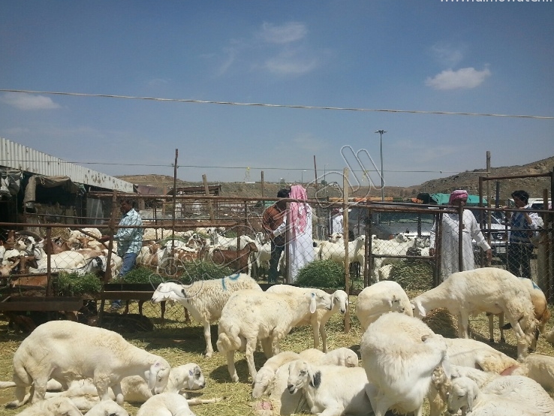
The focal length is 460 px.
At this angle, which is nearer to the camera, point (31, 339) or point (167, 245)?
point (31, 339)

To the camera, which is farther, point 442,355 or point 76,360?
point 76,360

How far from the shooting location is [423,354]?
4.03 metres

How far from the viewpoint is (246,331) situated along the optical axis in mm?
5893

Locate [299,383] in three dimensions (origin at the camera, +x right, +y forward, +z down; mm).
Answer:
(235, 4768, 1808)

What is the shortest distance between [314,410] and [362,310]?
2.03 meters

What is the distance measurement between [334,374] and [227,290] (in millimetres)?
2645

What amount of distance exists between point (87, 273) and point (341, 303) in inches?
184

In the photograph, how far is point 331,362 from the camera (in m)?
5.70

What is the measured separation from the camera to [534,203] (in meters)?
15.0

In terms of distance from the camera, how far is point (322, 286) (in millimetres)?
8262

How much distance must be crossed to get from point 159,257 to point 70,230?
9.30 metres

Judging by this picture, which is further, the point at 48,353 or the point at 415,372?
the point at 48,353

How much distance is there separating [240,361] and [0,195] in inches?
375

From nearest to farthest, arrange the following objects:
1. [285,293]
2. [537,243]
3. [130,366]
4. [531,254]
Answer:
[130,366]
[285,293]
[537,243]
[531,254]

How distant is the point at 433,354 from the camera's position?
4069 millimetres

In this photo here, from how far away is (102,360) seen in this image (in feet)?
16.5

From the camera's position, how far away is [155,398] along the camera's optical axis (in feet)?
13.6

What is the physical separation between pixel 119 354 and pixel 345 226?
438cm

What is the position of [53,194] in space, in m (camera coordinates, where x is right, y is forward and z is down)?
(-8.60, 17.75, -0.53)

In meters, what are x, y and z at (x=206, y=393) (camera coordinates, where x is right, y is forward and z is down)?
(-0.84, 5.47, 2.20)

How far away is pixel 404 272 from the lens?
9507 millimetres

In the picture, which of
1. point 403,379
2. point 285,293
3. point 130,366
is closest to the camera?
point 403,379
